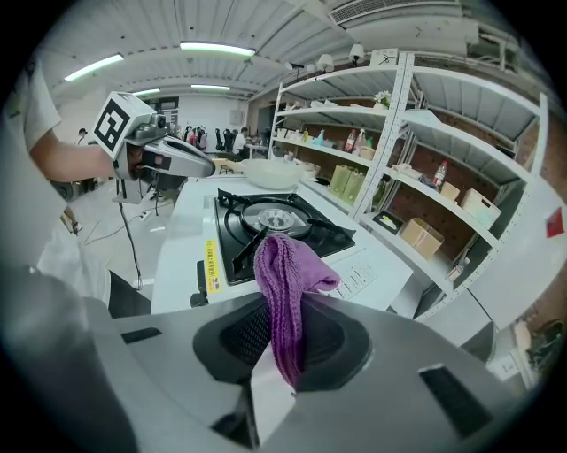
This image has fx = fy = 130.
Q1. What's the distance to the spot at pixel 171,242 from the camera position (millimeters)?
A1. Maybe 247 millimeters.

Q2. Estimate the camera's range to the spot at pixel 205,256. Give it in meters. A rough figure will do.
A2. About 0.15 meters.

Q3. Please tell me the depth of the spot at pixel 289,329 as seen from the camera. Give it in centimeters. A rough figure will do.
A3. 8 centimeters from the camera.

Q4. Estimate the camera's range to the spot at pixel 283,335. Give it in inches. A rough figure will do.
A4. 3 inches, roughly.

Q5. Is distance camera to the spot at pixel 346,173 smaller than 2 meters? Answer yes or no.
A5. Yes.

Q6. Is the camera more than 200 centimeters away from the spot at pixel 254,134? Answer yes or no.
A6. Yes.

